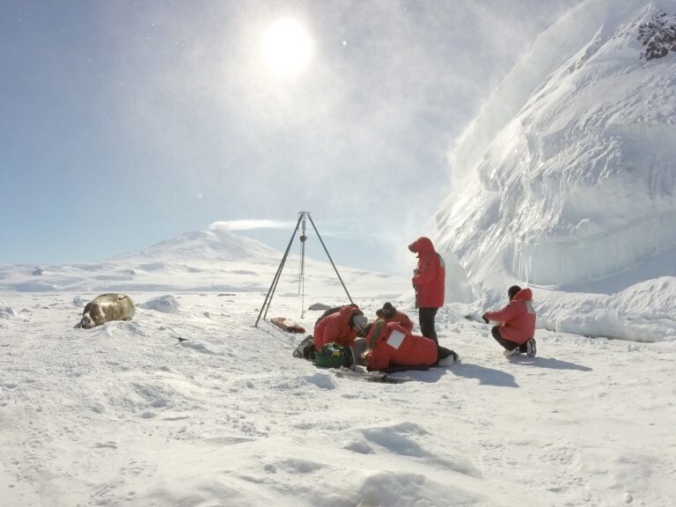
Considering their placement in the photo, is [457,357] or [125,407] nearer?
[125,407]

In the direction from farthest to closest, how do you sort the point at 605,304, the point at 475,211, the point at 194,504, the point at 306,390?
the point at 475,211 > the point at 605,304 > the point at 306,390 > the point at 194,504

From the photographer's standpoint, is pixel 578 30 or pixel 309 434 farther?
pixel 578 30

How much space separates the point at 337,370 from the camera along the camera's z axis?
5.88 meters

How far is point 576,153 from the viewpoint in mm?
11812

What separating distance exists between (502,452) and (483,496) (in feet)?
2.61

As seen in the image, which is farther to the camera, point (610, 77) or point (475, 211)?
point (475, 211)

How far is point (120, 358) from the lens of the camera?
534 centimetres

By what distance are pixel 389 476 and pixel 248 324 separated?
7.67 meters

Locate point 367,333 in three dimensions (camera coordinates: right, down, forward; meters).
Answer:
(0.42, 1.15, 6.85)

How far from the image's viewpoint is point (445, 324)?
10.7 m

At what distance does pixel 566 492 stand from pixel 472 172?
18.8 m

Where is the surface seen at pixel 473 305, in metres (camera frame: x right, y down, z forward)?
(3.45, 1.34, 12.15)

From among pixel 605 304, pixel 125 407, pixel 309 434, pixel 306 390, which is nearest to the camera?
pixel 309 434

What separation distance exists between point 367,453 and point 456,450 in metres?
0.59

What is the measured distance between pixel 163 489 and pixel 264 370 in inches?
151

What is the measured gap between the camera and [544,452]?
2.90m

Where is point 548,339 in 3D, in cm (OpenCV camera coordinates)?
(386, 157, 871)

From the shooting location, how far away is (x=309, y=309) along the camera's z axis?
15906mm

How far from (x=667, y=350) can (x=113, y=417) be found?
764cm

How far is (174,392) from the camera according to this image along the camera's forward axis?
4.11 metres

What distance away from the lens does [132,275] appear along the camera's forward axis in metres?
73.8

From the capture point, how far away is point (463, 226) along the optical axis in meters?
15.9
